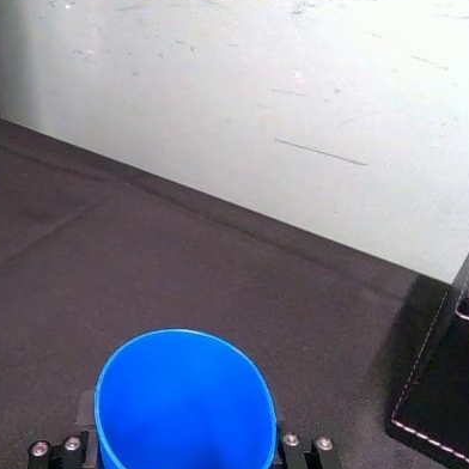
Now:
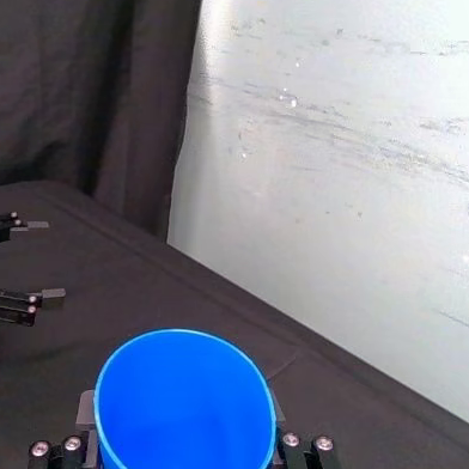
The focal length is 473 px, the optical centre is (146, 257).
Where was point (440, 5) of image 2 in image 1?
out of view
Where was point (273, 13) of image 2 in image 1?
out of view
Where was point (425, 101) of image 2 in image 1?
out of view
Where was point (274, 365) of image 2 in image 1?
[80, 206]
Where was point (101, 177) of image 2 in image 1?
out of view
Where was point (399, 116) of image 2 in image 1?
out of view
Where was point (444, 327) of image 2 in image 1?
[289, 156]
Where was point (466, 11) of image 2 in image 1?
out of view
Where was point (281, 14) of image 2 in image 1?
out of view
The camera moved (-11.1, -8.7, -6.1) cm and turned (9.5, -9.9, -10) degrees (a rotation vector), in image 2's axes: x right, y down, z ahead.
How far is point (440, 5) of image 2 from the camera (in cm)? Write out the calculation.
In image 1: out of view, so can't triangulate
Depth ~ 57.3 cm
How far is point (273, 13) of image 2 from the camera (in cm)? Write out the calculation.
In image 1: out of view, so can't triangulate
Depth ~ 75.1 cm
